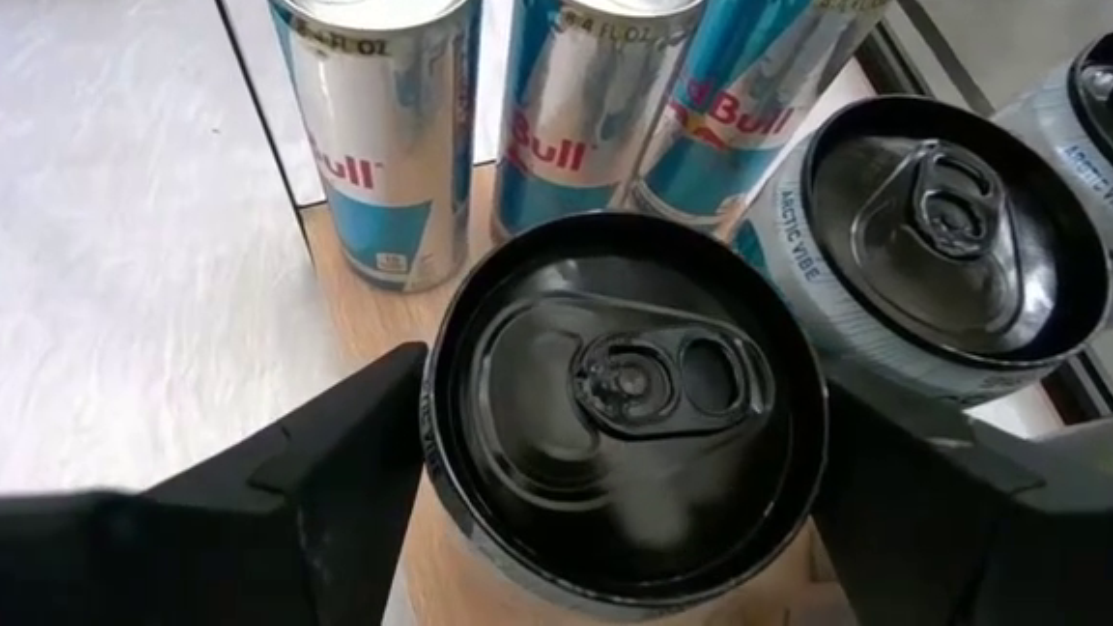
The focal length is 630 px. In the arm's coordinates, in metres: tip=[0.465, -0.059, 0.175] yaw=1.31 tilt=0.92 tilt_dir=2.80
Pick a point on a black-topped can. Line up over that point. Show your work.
Black-topped can: at (627, 391)
Where the gripper would land: (602, 385)
Error right in the image ≈ 0.000 m
Error up in the image ≈ -0.008 m
Image right, in the arm's axes = (cos(yaw), sin(yaw)) = (cos(1.31), sin(1.31)) = (0.258, 0.966)
Image up, in the arm's axes = (-sin(yaw), cos(yaw)) = (-0.966, 0.258)
Move = error right · image right + error up · image up = 0.000 · (0.258, 0.966) + (-0.008) · (-0.966, 0.258) = (0.008, -0.002) m
New position = tip + move = (0.465, -0.059) + (0.008, -0.002) = (0.473, -0.061) m
Distance to move = √(0.008² + (-0.002)²) = 0.008 m
Already lined up (within 0.02 m)? 0.008 < 0.02, so yes
